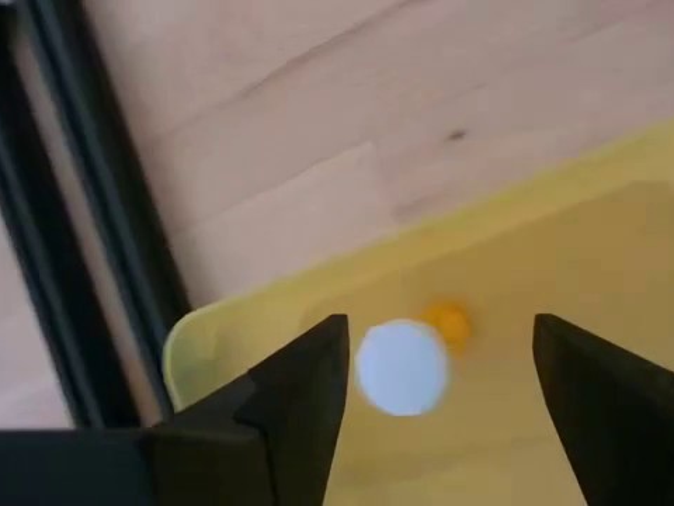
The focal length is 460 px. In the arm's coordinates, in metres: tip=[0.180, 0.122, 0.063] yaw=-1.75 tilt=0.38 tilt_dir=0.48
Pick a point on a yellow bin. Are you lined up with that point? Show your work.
Yellow bin: pixel (671, 241)
Where the gripper would land: (474, 295)
Gap right in the image ≈ 0.071 m
Gap up in the image ≈ 0.022 m
Image right, in the arm's axes = (cos(yaw), sin(yaw)) = (cos(-1.75), sin(-1.75)) = (-0.178, -0.984)
Image up, in the arm's axes = (-sin(yaw), cos(yaw)) = (0.984, -0.178)
Move = gap right * image right + gap up * image up = 0.071 * (-0.178, -0.984) + 0.022 * (0.984, -0.178) = (0.009, -0.074) m
Target = tip + move = (0.180, 0.122) + (0.009, -0.074) = (0.189, 0.048) m
Distance to move = sqrt(0.009^2 + (-0.074)^2) = 0.075 m
Lined up (within 0.02 m)? 0.075 >= 0.02, so no
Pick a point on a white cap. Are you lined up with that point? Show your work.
White cap: pixel (400, 357)
Where the gripper would land: (474, 295)
Gap right in the image ≈ -0.014 m
Gap up in the image ≈ -0.010 m
Image right, in the arm's axes = (cos(yaw), sin(yaw)) = (cos(-1.75), sin(-1.75)) = (-0.178, -0.984)
Image up, in the arm's axes = (-sin(yaw), cos(yaw)) = (0.984, -0.178)
Move = gap right * image right + gap up * image up = -0.014 * (-0.178, -0.984) + (-0.010) * (0.984, -0.178) = (-0.007, 0.016) m
Target = tip + move = (0.180, 0.122) + (-0.007, 0.016) = (0.173, 0.138) m
Distance to move = sqrt((-0.007)^2 + 0.016^2) = 0.017 m
Lined up (within 0.02 m)? 0.017 < 0.02, so yes
